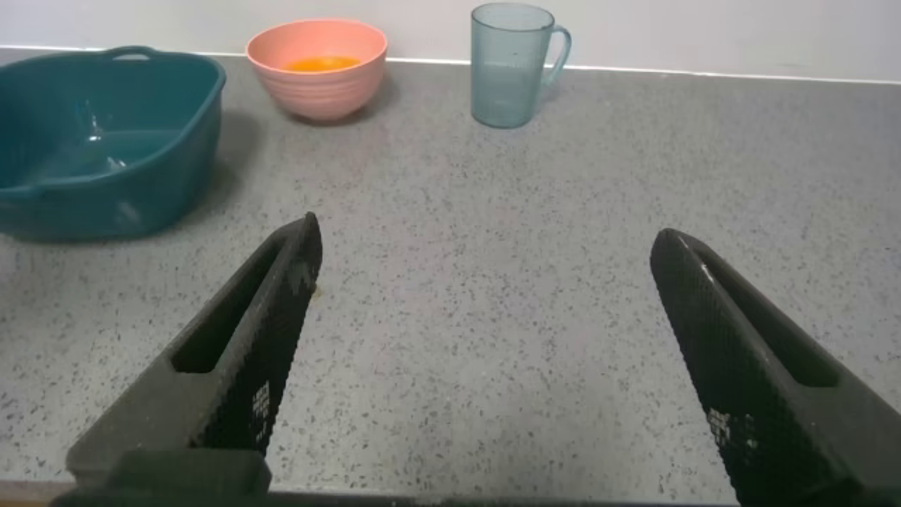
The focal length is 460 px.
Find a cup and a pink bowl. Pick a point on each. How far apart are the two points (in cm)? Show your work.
Cup: pixel (501, 48), depth ≈ 44.7 cm
Pink bowl: pixel (320, 96), depth ≈ 45.5 cm
Gap in the image plane ≈ 18.6 cm
Depth gap = 45.5 − 44.7 = 0.8 cm
Total distance = √(gap in the image plane² + depth gap²) = √(18.6² + 0.8²) = 18.6 cm
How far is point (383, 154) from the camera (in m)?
0.470
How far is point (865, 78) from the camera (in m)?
0.630
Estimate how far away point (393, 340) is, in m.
0.311
